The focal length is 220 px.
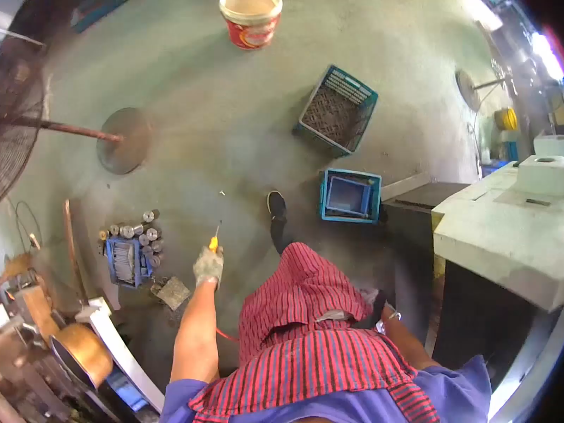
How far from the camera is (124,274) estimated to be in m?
1.009

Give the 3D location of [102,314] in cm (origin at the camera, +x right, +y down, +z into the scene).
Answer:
(-56.8, 33.9, 46.9)

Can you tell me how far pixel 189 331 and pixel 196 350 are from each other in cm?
4.8

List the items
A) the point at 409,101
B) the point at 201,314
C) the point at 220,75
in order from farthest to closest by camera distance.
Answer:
the point at 409,101 > the point at 220,75 > the point at 201,314

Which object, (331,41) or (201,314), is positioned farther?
(331,41)

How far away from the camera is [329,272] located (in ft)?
1.911

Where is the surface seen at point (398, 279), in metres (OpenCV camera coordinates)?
(0.670, 0.374, 1.065)

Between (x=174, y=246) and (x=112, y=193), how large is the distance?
0.562m

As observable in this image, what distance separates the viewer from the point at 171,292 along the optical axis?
1.148 m

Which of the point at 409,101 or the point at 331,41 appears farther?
the point at 409,101

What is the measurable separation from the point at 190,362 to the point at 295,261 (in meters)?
0.485

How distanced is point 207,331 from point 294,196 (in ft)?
3.020

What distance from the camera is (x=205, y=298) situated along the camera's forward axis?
423 mm

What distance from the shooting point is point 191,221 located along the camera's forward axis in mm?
1138

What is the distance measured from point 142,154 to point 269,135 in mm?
743

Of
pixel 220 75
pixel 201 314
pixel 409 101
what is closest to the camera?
pixel 201 314

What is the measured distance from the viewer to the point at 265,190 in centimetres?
117.1

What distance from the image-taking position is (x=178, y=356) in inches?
10.54

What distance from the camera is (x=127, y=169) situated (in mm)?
1046

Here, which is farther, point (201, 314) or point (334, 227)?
point (334, 227)

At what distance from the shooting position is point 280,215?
3.813ft

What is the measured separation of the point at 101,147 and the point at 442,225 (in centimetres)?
169.5

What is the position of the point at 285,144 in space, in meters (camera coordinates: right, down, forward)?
(0.024, -0.373, 1.191)
